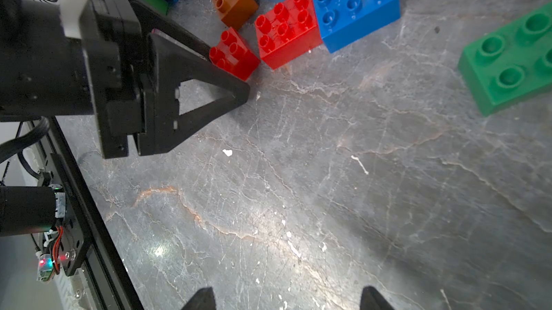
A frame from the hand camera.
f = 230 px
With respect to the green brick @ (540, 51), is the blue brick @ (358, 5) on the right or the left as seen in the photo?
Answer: left
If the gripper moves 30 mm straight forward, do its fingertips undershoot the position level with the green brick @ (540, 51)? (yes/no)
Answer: yes
